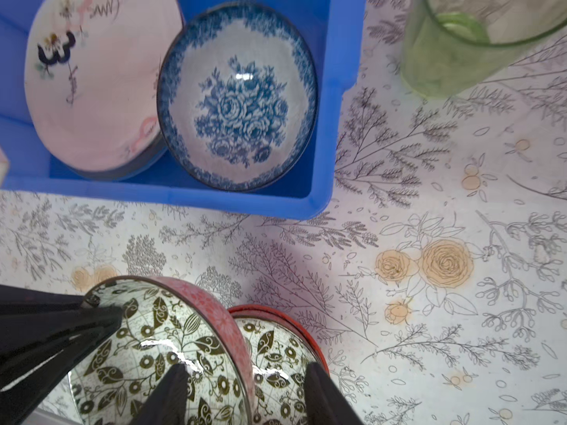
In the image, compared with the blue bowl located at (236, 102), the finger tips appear lower.
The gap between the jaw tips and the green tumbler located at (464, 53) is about 0.197 m.
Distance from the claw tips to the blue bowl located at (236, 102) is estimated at 0.206 m.
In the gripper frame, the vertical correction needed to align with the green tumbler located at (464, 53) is 0.103 m up.
